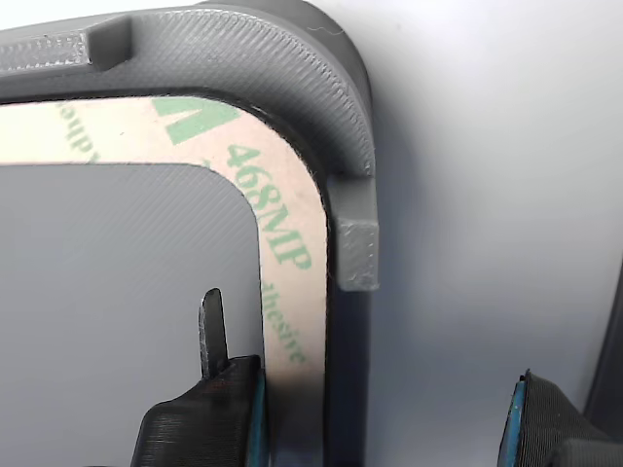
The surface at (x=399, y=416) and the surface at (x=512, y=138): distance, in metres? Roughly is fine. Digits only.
0.10
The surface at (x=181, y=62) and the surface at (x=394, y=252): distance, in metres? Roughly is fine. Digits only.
0.09
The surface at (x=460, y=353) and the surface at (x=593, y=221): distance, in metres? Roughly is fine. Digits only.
0.06
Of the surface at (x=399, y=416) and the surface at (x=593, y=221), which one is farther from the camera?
surface at (x=399, y=416)
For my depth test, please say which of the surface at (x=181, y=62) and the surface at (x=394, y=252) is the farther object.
surface at (x=394, y=252)
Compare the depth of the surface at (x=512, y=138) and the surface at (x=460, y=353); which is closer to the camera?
surface at (x=512, y=138)
